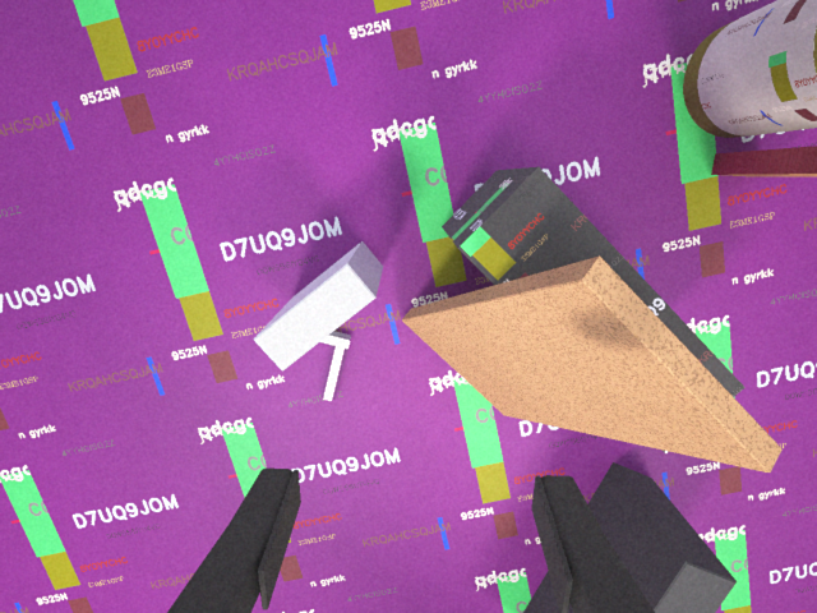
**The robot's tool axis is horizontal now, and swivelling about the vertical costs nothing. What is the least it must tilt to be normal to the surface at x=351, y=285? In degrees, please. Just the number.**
89

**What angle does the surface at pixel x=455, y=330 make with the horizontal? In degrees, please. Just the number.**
64

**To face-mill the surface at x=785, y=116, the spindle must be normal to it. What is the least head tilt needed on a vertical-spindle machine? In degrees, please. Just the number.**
90

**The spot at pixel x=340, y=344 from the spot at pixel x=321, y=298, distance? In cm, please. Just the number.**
9

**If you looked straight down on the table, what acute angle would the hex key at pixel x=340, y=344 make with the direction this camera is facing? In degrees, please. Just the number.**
16

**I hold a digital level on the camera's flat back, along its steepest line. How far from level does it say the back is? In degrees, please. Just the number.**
14

